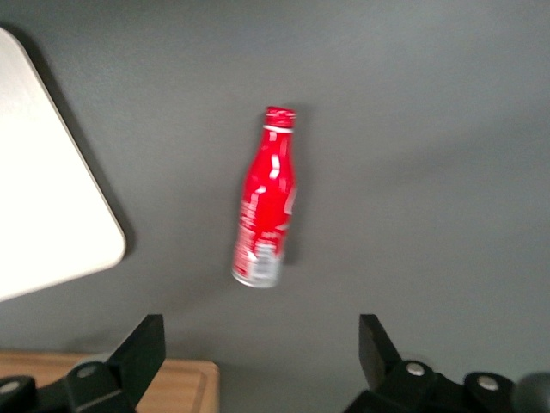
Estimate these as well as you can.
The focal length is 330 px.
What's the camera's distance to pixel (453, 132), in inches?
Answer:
Roughly 13.9 inches from the viewpoint.
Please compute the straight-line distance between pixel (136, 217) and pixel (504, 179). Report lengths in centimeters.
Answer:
Around 42.2 centimeters.
